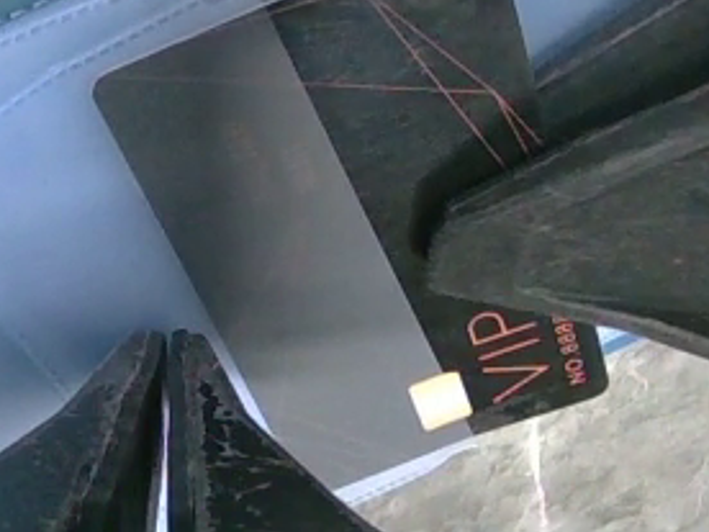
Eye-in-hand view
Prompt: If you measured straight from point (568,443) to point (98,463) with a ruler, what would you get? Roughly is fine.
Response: 14 cm

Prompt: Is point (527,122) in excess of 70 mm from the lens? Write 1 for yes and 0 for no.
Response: 1

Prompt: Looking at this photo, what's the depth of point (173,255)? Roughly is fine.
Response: 14 cm

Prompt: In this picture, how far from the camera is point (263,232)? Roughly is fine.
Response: 14 cm

